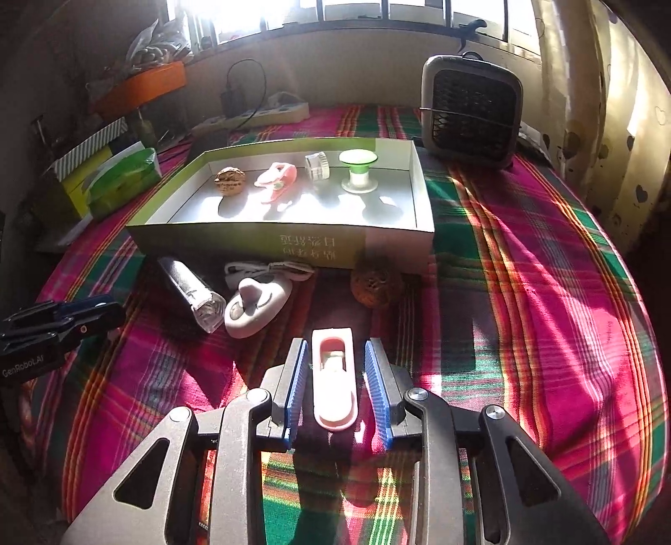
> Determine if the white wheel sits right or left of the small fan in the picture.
left
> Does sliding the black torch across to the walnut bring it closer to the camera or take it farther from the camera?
farther
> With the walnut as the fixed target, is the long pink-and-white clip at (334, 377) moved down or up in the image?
up
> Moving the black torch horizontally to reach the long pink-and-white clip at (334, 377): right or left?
right
